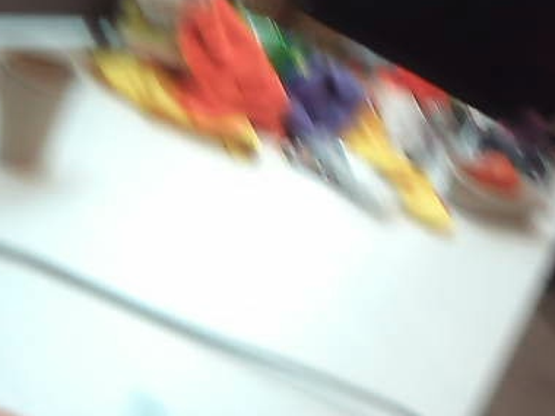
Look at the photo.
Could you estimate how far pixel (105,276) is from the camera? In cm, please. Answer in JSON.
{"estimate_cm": 54.8}

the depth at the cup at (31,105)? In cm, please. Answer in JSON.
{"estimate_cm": 58.3}

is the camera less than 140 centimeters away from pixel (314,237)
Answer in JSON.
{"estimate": true}

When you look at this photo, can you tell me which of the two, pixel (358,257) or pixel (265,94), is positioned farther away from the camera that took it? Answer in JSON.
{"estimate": "pixel (265,94)"}

